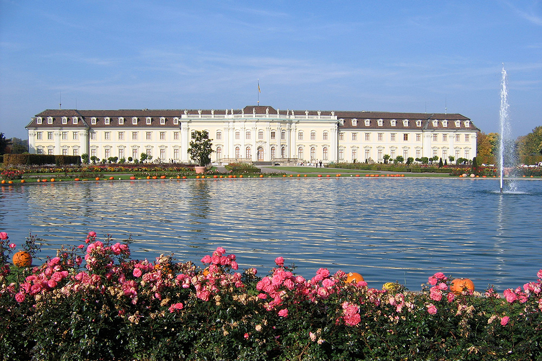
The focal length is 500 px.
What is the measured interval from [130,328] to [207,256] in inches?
51.9

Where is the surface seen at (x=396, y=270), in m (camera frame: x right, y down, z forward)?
(2.14, 1.54, 8.50)

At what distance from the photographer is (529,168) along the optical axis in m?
46.2

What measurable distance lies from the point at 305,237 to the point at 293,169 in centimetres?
4417

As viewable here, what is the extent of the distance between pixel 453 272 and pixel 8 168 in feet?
119

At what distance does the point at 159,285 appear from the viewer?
4902 millimetres

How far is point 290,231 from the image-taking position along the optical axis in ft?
40.8

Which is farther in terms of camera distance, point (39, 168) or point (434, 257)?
point (39, 168)

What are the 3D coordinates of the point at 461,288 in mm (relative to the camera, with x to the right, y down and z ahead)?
(2101, 1190, 5508)

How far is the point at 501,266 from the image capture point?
895 centimetres

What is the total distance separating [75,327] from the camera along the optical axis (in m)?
4.46

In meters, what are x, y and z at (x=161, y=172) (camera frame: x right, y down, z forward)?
(-8.66, -0.60, 39.41)

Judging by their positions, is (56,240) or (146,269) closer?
(146,269)

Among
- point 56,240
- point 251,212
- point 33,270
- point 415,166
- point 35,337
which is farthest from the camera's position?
point 415,166

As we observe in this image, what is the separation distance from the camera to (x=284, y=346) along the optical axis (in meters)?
4.39

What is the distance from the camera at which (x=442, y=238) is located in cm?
1156

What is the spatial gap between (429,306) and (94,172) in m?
37.0

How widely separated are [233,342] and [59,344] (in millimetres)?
1559

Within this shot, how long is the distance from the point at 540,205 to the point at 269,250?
13438 millimetres

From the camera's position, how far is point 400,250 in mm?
10164

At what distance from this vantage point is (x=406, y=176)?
41.1 meters

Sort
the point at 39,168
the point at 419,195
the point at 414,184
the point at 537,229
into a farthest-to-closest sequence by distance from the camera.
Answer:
the point at 39,168, the point at 414,184, the point at 419,195, the point at 537,229

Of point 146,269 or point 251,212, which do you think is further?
point 251,212
